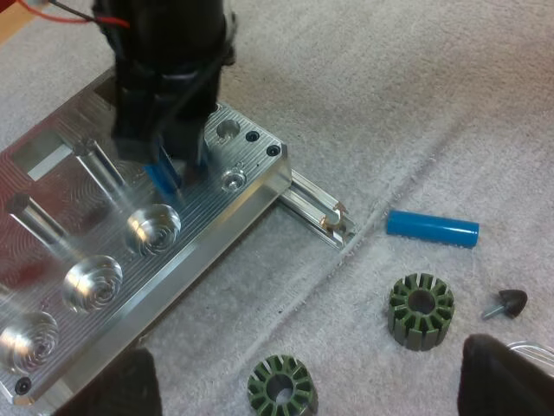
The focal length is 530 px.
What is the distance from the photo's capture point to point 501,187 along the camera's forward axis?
0.412 metres

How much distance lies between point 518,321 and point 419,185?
0.126 m

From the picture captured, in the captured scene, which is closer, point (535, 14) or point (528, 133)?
point (528, 133)

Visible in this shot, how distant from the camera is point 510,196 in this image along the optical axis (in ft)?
1.337

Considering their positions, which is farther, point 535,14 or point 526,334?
point 535,14

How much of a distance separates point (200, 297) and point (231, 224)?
6.3 centimetres

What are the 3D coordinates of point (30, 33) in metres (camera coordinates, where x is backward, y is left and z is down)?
(-0.584, 0.283, -0.203)

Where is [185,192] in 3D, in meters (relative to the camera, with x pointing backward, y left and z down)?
(-0.378, 0.073, -0.018)

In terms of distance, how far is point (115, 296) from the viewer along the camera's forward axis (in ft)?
1.133

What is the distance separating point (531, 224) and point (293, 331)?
0.193 metres

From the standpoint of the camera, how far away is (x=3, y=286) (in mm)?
358

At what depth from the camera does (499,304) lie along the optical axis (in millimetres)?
361

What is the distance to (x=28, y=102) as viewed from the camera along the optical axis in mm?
528

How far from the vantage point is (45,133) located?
427 mm

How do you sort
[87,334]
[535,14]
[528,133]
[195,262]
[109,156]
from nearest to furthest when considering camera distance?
[87,334] → [195,262] → [109,156] → [528,133] → [535,14]

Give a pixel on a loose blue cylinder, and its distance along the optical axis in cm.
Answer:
(431, 228), 38.8 cm

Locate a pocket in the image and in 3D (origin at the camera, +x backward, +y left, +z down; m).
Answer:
(154, 226), at (-0.368, 0.093, 0.006)

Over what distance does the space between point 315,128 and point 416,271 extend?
0.519 feet

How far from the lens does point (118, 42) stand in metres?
0.271
